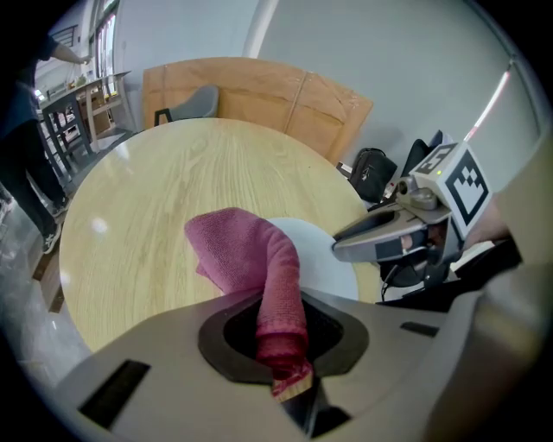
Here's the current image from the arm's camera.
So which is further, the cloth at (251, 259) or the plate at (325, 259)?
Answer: plate
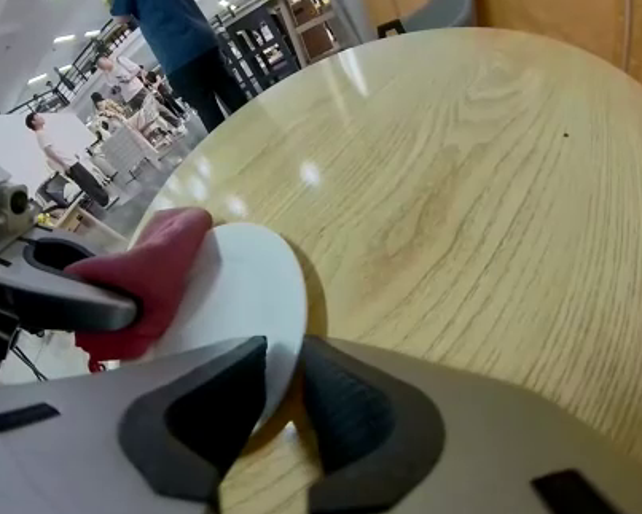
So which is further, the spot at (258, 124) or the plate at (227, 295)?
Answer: spot at (258, 124)
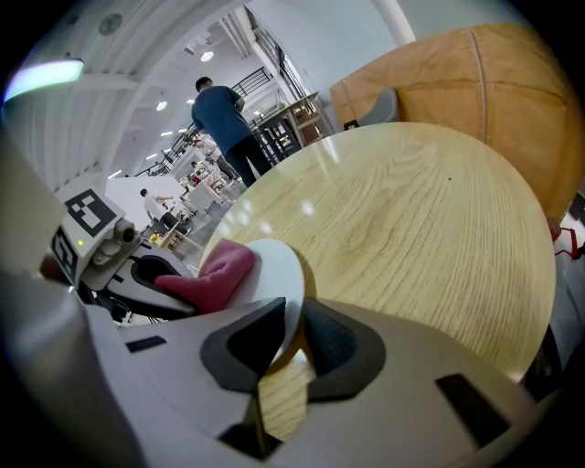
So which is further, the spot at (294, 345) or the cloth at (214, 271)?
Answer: cloth at (214, 271)
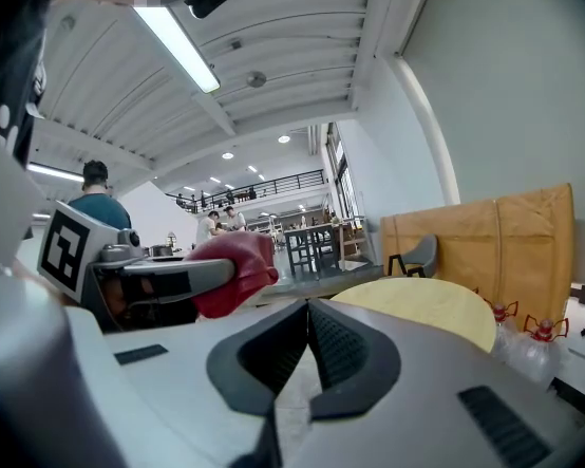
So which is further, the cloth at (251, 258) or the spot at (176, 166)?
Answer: spot at (176, 166)
